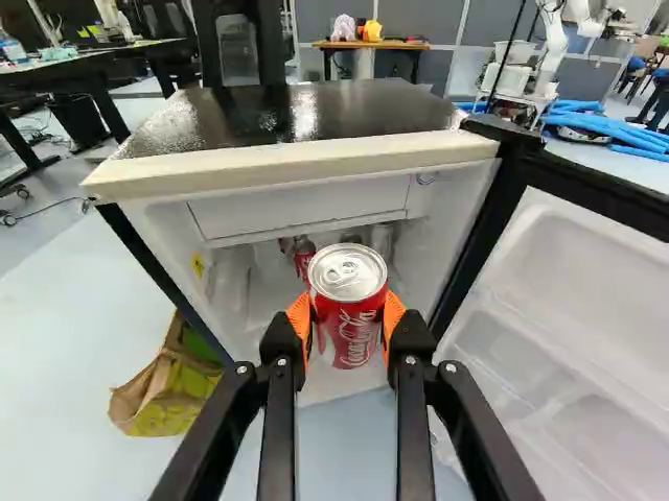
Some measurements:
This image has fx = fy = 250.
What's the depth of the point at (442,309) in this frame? Depth: 474 mm.
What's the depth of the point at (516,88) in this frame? Depth: 2035 mm.
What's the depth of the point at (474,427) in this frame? Depth: 95 mm.
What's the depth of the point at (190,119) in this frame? Depth: 331 mm.
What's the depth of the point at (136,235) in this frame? Depth: 262 mm.
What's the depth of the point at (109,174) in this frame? Depth: 220 mm.
